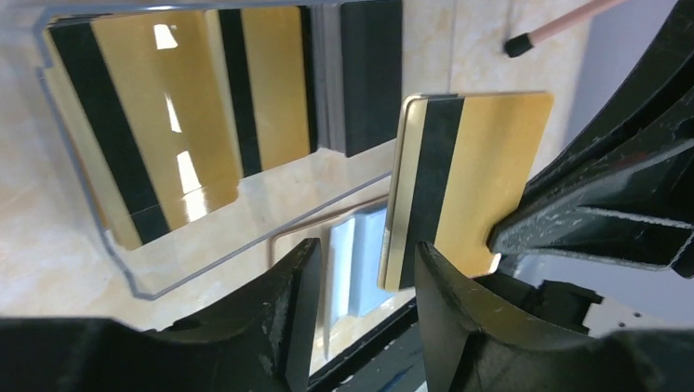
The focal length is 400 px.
Query: Need depth of point column 139, row 23 from the camera. Report lengths in cm. Digits only.
Result: 14.4
Query: Where along the depth axis is point column 555, row 6, counting from the camera? Report lengths in cm. Digits only.
Result: 48.5
Query: How far back from the lens is point column 6, row 138? Report lengths in cm. Digits only.
Result: 15.3
Query: Is point column 110, row 14 farther from the camera than point column 353, row 184, or is it the other way around?
Result: point column 353, row 184
Query: Which of point column 480, row 97 and point column 111, row 290 is the camera farther from?
Result: point column 111, row 290
